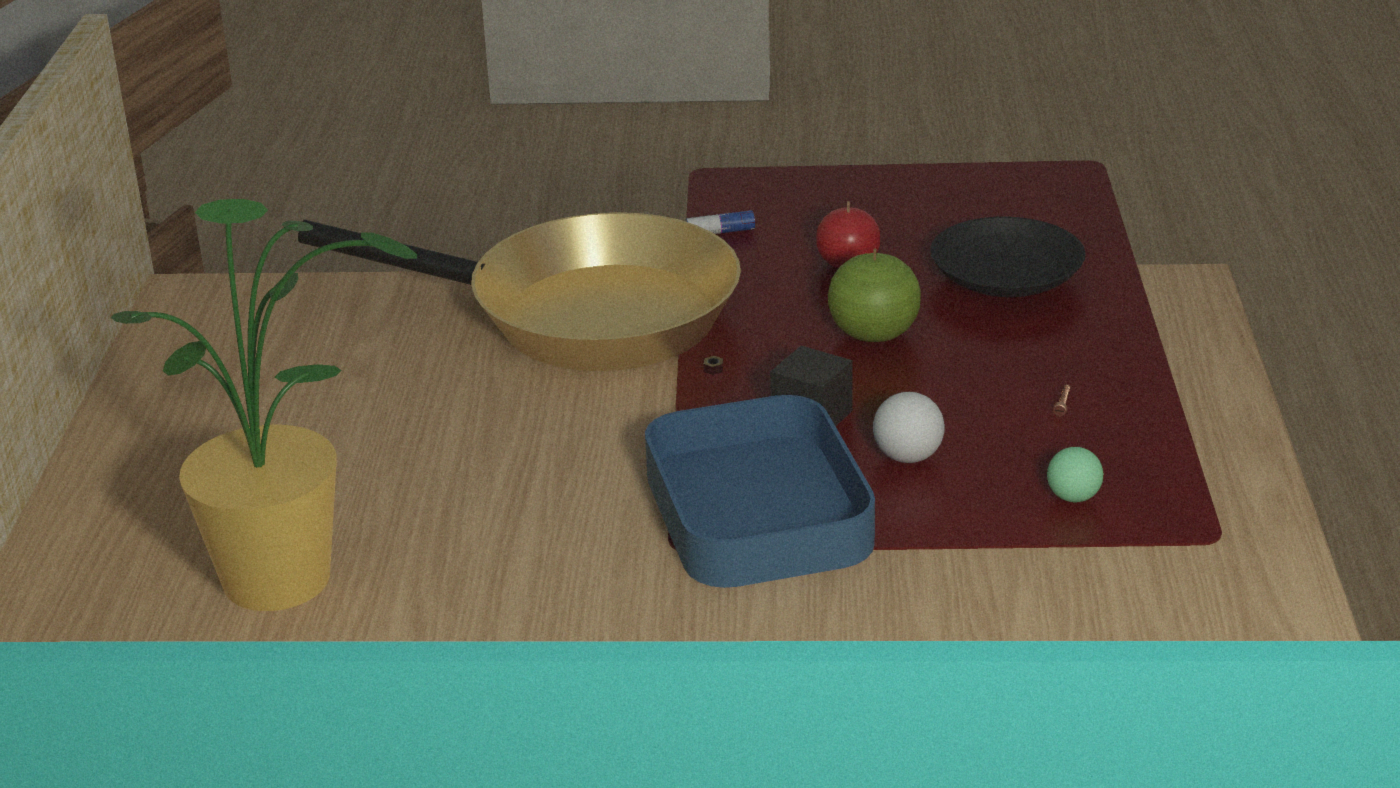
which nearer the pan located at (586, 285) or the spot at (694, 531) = spot at (694, 531)
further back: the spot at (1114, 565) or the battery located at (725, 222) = battery located at (725, 222)
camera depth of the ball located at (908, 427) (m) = 1.72
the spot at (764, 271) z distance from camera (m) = 2.04
